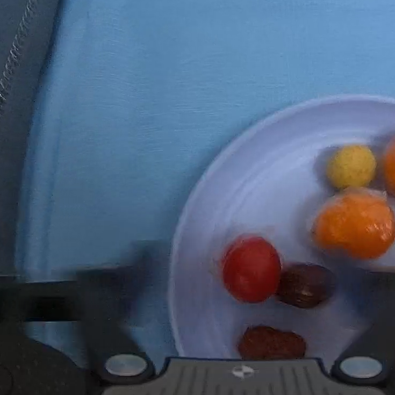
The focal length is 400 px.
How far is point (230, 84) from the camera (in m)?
0.250
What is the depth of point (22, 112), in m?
0.236
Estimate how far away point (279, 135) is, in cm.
21.2
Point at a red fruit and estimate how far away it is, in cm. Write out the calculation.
Pixel: (251, 267)
Opposite edges: (251, 236), (251, 303)
Size in pixels = 303 − 236 = 67 px
Actual size ≈ 3.1 cm
Depth = focal length × actual size ÷ size in pixels = 400 × 3.1 ÷ 67 = 18.5 cm
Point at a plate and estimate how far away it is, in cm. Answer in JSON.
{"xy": [235, 170], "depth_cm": 20.5}
